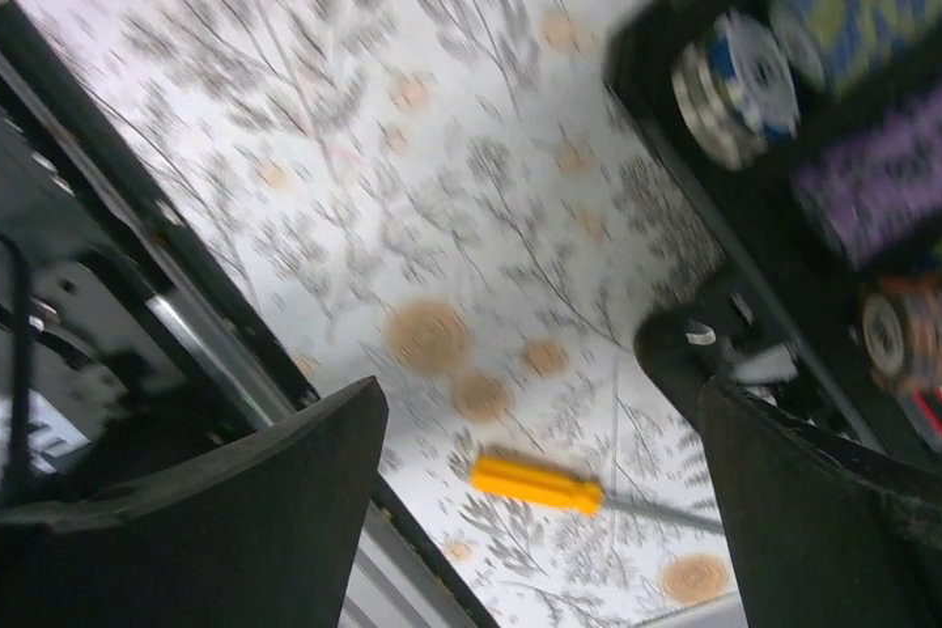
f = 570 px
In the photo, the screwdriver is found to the left of the gripper.
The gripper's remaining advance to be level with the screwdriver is 1.6 in.
